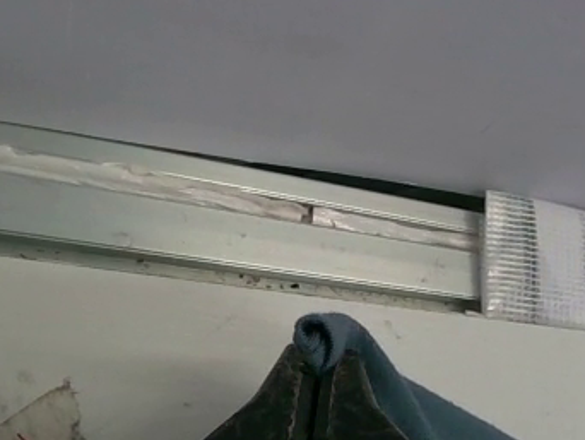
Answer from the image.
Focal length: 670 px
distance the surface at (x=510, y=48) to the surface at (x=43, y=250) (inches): 6.2
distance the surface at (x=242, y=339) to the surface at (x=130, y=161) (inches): 3.1
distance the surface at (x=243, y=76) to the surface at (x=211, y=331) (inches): 3.0
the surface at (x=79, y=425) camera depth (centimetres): 18.0
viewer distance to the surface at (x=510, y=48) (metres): 0.190
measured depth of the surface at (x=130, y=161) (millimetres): 242
